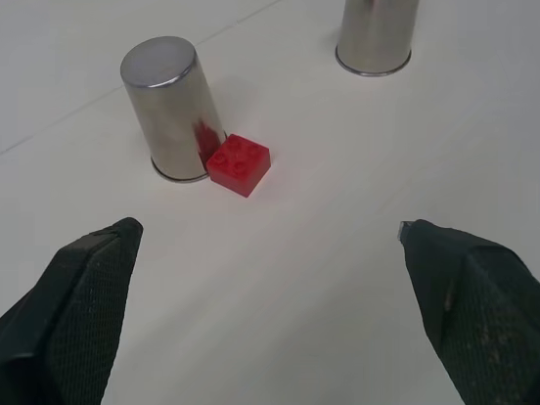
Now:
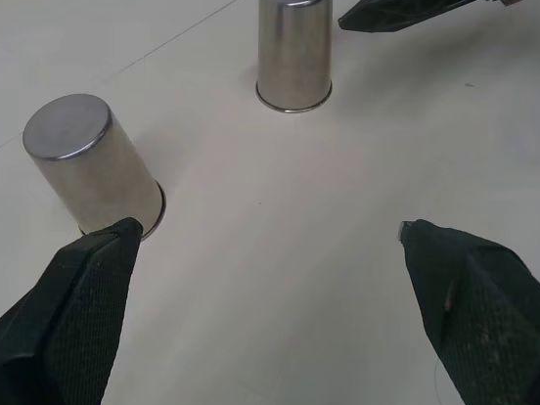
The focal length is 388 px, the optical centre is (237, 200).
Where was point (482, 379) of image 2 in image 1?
on the gripper
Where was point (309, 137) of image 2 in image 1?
[383, 102]
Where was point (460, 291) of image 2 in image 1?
on the gripper
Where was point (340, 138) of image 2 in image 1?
[416, 105]
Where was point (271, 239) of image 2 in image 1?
[337, 195]
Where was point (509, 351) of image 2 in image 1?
on the gripper
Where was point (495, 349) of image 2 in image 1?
on the gripper
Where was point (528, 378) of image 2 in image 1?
on the gripper
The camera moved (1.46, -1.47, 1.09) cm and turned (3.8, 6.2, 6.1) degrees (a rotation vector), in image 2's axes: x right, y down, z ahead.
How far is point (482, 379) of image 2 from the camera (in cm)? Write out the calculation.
In image 1: it moves with the camera, so can't triangulate
Estimated depth: about 6.8 cm
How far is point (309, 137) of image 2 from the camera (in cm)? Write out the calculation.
In image 1: (383, 102)
Lens distortion: small
Corrected for the turn = (383, 102) rotated by (-3.8, -6.2, -6.1) degrees = (326, 120)
Parallax in x = 326 - 309 = 17 px
Pixels from centre = 326 - 237 = 89 px
Depth = (focal length * move right - pixels from centre * move ahead) / parallax = (388 * 1.46 - 89 * 1.09) / 17 = (566.48 - 97.01) / 17 = 469.47 / 17 = 27.6 cm
